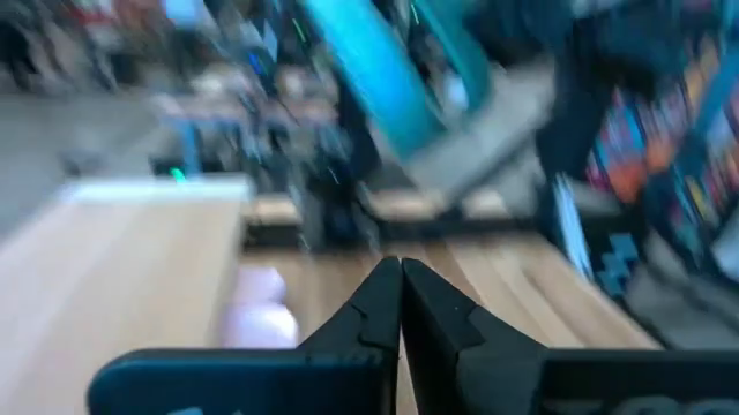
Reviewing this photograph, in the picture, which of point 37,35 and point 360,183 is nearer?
point 360,183

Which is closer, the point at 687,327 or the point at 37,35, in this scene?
the point at 687,327

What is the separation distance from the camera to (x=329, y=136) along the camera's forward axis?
55.3 cm

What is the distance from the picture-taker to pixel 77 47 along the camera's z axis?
13.625 ft

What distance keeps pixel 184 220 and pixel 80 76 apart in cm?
527.5

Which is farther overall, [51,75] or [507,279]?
[51,75]

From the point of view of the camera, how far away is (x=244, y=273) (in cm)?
52.7

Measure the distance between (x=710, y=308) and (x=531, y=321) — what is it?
209.4 cm

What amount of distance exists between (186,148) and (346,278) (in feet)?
4.348

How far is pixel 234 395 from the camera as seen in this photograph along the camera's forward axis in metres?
0.036

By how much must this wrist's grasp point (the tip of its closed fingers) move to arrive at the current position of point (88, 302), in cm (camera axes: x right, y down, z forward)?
(-20.8, 4.5, 14.9)

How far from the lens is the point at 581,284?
0.553m

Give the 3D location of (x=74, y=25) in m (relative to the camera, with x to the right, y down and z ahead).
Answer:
(-3.267, -2.032, 4.065)

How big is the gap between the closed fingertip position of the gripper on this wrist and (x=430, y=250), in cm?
51.6

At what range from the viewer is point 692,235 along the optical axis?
203.0 cm

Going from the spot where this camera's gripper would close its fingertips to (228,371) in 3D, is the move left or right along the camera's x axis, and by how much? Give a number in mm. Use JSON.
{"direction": "left", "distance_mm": 24}

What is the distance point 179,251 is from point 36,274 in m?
0.099

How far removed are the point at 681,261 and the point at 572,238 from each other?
2.095m

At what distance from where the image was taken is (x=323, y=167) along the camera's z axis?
565mm

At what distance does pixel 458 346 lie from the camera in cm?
6.0

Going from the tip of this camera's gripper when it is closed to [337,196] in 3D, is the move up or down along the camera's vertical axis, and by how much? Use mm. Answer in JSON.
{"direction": "up", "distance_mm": 41}

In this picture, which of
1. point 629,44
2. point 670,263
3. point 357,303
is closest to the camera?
point 357,303

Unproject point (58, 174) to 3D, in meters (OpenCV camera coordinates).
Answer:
(-2.441, -0.281, 2.879)

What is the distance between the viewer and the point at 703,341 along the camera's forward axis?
1.673 metres

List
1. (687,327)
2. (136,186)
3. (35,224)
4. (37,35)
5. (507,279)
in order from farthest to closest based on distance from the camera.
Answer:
(37,35) > (687,327) > (507,279) > (136,186) > (35,224)

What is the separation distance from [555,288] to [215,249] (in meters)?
0.465

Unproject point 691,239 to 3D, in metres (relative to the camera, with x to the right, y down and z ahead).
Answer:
(1.758, 0.157, 2.038)
